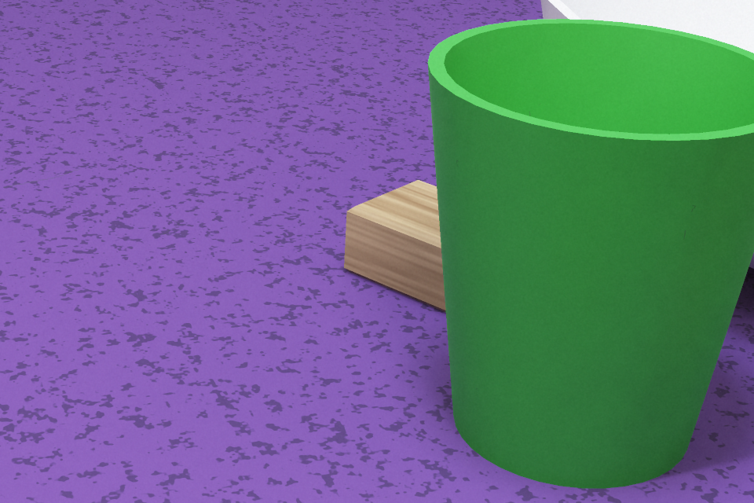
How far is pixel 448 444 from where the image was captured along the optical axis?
30.6 cm

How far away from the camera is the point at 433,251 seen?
1.157 ft

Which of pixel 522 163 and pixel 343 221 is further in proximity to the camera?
pixel 343 221

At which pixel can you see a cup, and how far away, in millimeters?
(589,238), 264 millimeters

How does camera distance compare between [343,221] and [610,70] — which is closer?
[610,70]

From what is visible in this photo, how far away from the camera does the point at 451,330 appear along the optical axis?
0.985 ft

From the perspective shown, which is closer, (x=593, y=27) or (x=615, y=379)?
(x=615, y=379)

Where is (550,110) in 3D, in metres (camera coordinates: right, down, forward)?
(0.036, -0.029, 0.317)

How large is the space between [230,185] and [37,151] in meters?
0.059

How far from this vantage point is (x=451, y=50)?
0.960 ft

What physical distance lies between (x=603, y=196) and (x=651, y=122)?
0.061m

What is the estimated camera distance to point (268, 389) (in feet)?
1.055

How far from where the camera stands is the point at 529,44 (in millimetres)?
311

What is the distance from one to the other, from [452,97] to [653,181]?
1.52 inches

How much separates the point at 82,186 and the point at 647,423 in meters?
0.188

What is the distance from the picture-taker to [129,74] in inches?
19.67

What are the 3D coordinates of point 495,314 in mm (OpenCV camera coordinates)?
(22, 12, 282)

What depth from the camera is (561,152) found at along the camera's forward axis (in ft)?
0.843
